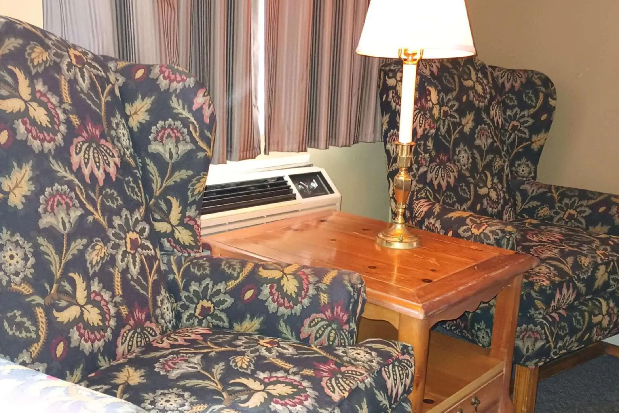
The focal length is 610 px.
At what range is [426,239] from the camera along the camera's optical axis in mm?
1665

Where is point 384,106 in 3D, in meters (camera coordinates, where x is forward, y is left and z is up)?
(2.01, -0.25, 0.33)

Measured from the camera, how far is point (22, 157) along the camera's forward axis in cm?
105

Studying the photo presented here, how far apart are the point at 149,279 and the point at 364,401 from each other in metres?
0.51

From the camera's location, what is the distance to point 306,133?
6.87ft

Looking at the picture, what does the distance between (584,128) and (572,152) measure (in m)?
0.11

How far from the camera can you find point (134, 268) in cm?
122

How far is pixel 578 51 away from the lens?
7.98 ft

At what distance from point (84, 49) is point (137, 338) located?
61 cm

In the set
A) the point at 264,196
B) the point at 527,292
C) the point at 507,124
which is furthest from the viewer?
the point at 507,124

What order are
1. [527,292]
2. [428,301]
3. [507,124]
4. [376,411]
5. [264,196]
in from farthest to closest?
1. [507,124]
2. [264,196]
3. [527,292]
4. [428,301]
5. [376,411]

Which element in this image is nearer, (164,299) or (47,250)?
(47,250)

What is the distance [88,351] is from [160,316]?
20 cm

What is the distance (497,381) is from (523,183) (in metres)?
1.02

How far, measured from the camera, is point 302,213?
82.4 inches

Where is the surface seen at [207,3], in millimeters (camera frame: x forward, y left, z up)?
(1729, 287, 569)

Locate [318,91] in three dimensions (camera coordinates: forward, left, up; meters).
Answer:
(2.13, -0.03, 0.40)

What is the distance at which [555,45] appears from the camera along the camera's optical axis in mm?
2494

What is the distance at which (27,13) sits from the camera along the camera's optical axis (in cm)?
145

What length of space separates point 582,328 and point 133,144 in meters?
1.32

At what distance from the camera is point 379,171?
8.68ft

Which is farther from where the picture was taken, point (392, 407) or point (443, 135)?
point (443, 135)

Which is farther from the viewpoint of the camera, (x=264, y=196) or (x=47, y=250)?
(x=264, y=196)
